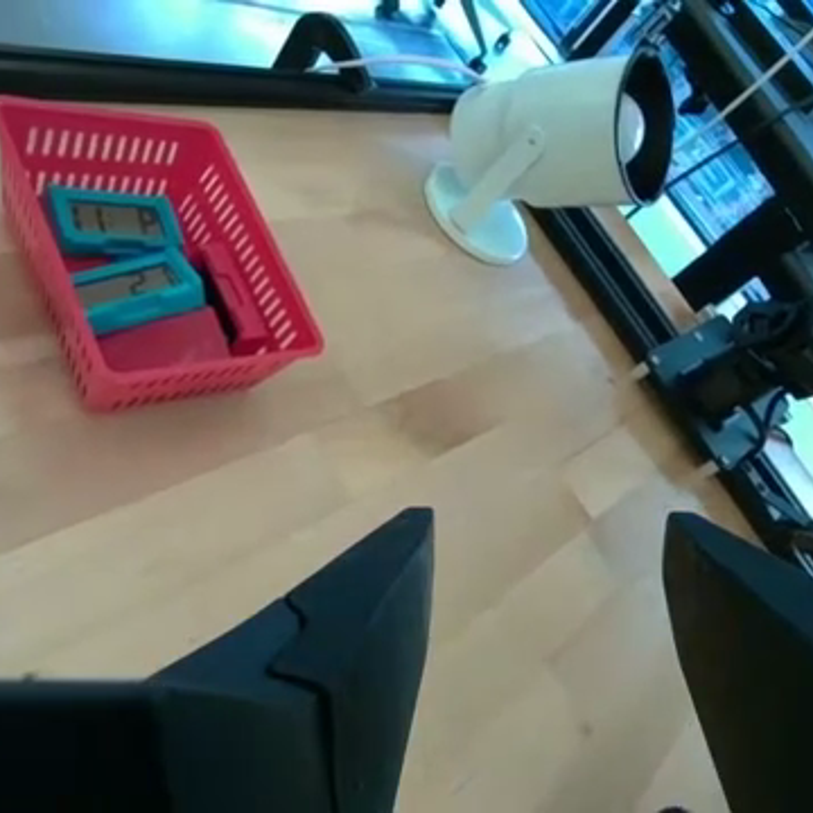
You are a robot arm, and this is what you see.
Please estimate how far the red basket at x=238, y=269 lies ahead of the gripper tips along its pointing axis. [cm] about 30.4 centimetres
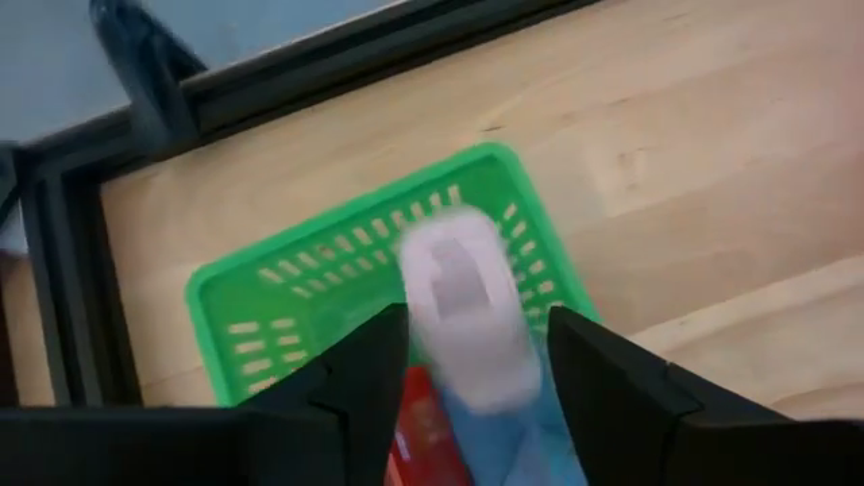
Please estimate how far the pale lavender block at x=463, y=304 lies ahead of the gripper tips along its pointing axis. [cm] about 2.9 centimetres
